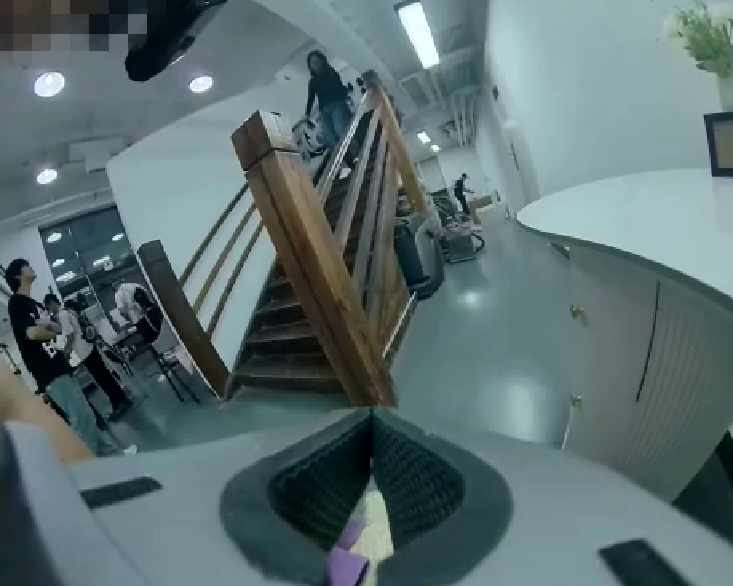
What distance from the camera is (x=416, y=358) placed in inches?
53.19

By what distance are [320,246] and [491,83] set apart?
3.11 m

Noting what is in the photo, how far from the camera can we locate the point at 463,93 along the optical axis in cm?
287.3

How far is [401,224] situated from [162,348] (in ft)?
7.21

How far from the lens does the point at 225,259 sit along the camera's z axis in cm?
193.1

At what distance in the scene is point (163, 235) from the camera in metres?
1.50

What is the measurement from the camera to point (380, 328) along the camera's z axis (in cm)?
135.7

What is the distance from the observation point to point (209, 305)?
1737 mm

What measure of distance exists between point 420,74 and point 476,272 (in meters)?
2.51

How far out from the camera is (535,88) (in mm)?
1144

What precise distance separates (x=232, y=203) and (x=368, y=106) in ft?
5.02

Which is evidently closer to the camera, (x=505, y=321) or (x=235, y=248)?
(x=505, y=321)

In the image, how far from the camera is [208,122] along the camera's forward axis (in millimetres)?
1896

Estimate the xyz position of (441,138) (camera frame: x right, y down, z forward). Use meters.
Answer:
(1.507, -3.155, 4.285)

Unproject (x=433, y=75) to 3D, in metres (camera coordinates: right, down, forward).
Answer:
(0.833, -2.772, 2.390)

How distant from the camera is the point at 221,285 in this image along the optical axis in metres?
1.85

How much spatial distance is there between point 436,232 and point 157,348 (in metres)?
2.72

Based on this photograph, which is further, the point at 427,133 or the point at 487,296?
the point at 427,133

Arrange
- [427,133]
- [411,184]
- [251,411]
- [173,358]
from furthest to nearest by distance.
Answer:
[427,133], [411,184], [173,358], [251,411]

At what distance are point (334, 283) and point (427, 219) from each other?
157.8 centimetres

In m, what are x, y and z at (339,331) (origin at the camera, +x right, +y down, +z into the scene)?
(-0.097, 0.137, 0.853)

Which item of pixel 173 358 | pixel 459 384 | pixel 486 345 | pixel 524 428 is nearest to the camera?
pixel 524 428

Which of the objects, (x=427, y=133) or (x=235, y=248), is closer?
(x=235, y=248)
